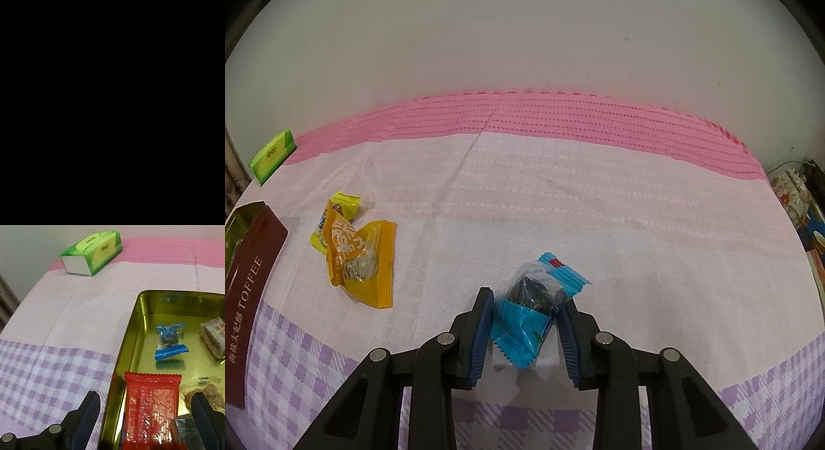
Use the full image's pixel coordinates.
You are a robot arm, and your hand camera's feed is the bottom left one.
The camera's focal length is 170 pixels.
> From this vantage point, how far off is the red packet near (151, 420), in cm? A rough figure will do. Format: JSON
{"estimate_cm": 15}
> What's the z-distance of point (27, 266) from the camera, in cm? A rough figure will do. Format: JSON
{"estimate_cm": 71}
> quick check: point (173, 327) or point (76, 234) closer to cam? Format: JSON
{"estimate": "point (173, 327)"}
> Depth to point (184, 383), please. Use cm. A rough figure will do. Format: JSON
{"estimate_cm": 19}
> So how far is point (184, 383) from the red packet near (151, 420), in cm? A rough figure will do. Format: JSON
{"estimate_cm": 7}
